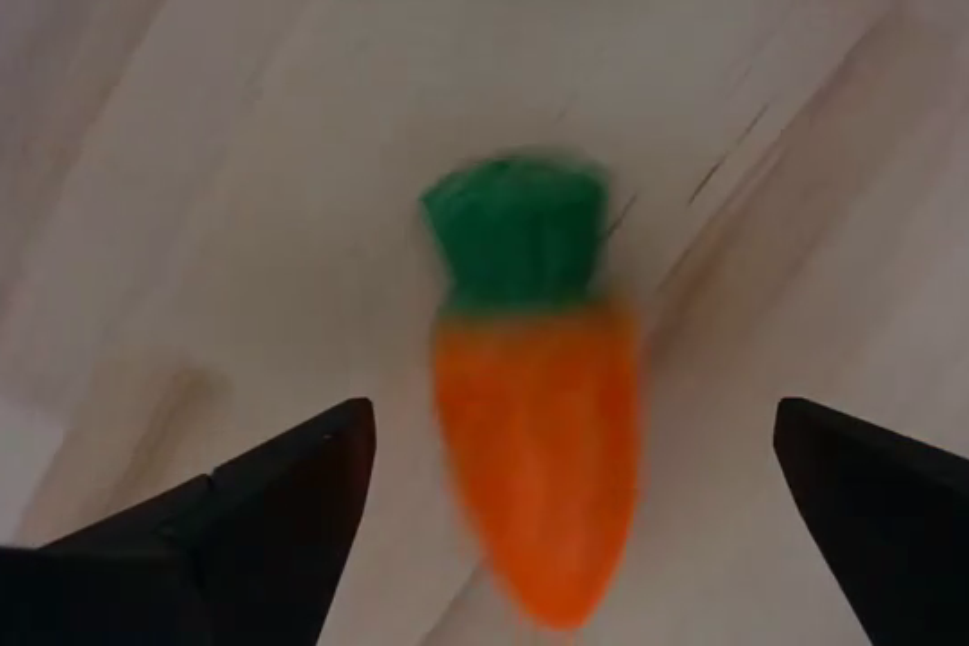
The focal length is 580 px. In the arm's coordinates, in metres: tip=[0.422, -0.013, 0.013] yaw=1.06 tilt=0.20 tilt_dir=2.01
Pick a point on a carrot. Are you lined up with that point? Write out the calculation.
Carrot: pixel (537, 440)
Spot straight below the gripper: (580, 429)
Error right in the picture ≈ -0.008 m
Error up in the picture ≈ 0.000 m
Picture right, in the arm's axes = (cos(yaw), sin(yaw)) = (cos(1.06), sin(1.06)) = (0.489, 0.872)
Picture up, in the arm's axes = (-sin(yaw), cos(yaw)) = (-0.872, 0.489)
Move = error right · picture right + error up · picture up = -0.008 · (0.489, 0.872) + 0.000 · (-0.872, 0.489) = (-0.004, -0.007) m
Goal = tip + move = (0.422, -0.013) + (-0.004, -0.007) = (0.418, -0.020) m
Distance to move = √((-0.004)² + (-0.007)²) = 0.008 m
Lined up (within 0.02 m)? 0.008 < 0.02, so yes
